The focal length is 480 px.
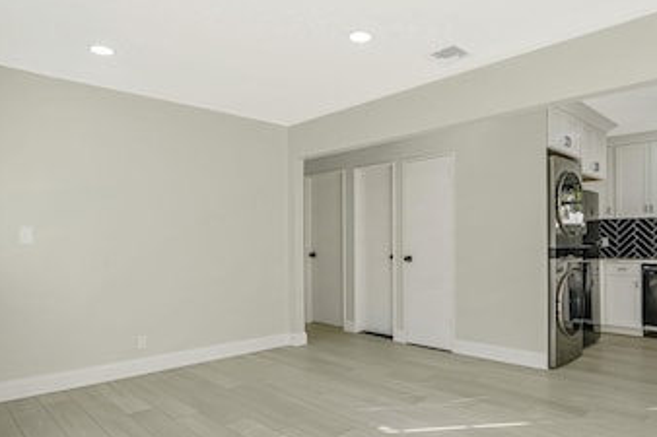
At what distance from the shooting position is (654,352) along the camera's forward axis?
441cm

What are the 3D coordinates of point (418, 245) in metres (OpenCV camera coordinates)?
(1.04, 0.32, 5.18)

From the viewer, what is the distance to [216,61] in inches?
137

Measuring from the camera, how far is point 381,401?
329cm

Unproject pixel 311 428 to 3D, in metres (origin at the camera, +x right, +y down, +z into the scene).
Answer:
(-0.08, 1.27, 2.83)

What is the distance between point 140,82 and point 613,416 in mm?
4194

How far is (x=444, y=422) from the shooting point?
2.84m

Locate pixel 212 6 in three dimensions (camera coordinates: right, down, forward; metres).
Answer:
(-0.60, -1.14, 2.69)

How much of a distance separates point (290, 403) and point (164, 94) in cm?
280

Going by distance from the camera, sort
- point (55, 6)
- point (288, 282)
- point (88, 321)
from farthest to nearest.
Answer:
point (288, 282) > point (88, 321) > point (55, 6)

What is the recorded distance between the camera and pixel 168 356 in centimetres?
427

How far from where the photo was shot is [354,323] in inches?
231

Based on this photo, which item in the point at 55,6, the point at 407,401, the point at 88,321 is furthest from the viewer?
the point at 88,321

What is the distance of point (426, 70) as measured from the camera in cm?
355

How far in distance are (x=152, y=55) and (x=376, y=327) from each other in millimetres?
3867

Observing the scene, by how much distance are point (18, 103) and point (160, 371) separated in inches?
92.4

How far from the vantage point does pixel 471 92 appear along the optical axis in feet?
11.1

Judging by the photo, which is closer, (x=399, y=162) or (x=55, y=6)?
(x=55, y=6)

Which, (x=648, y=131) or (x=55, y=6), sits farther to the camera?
(x=648, y=131)

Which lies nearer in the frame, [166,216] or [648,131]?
[166,216]

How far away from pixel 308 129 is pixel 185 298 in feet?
6.79

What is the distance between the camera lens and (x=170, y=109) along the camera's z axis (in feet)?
14.6

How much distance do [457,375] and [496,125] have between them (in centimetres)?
235
